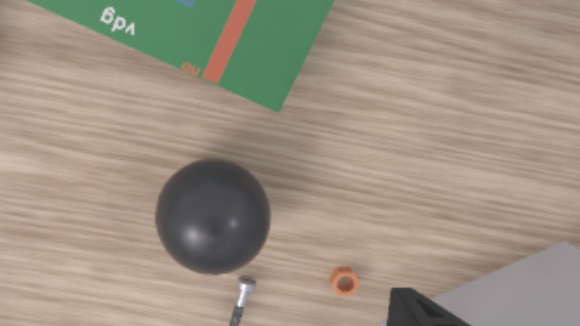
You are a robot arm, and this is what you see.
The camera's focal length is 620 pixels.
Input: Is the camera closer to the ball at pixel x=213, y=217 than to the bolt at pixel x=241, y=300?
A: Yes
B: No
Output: A
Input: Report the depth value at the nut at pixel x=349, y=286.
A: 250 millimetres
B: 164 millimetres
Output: A
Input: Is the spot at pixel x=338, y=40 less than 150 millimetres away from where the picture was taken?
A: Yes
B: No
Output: B
